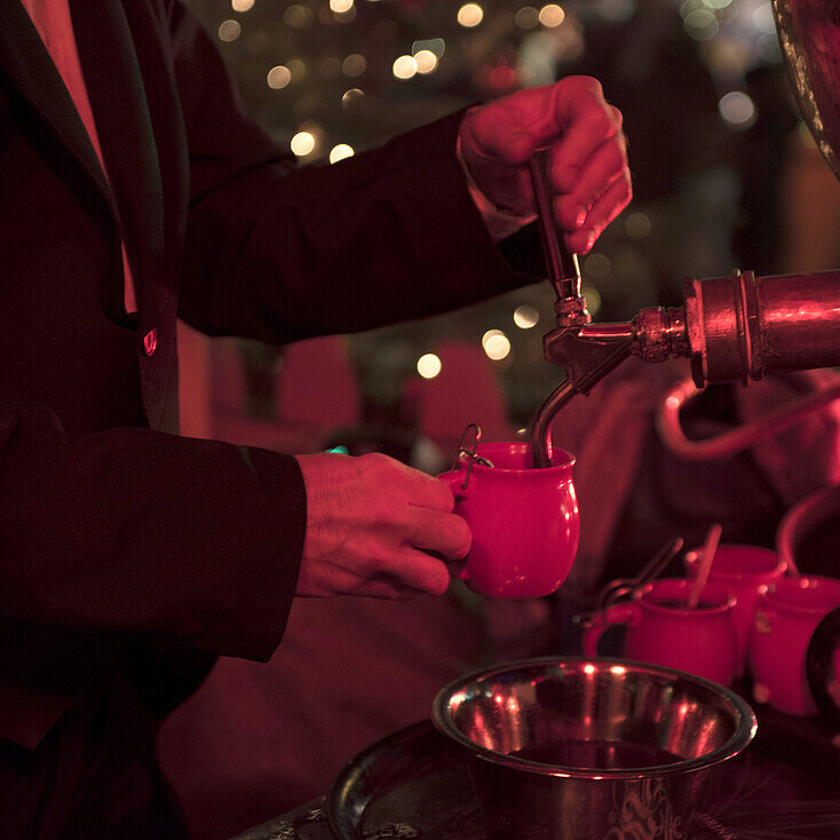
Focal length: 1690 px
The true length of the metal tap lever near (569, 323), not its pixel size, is 17 cm.
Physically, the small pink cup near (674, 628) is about 10 cm in length.
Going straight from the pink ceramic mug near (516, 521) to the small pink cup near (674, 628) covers 22 cm.
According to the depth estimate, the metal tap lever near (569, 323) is 94 cm from the camera.
